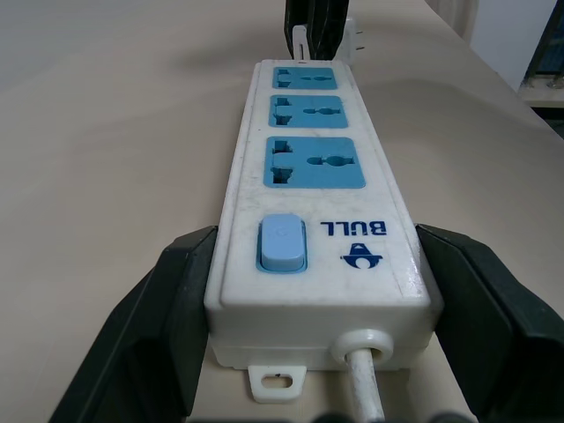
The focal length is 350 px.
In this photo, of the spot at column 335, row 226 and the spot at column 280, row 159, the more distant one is the spot at column 280, row 159.
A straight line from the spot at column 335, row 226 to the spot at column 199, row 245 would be 36 mm long.
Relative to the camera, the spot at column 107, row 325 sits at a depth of 64 mm.
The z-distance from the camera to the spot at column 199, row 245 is 84 mm.
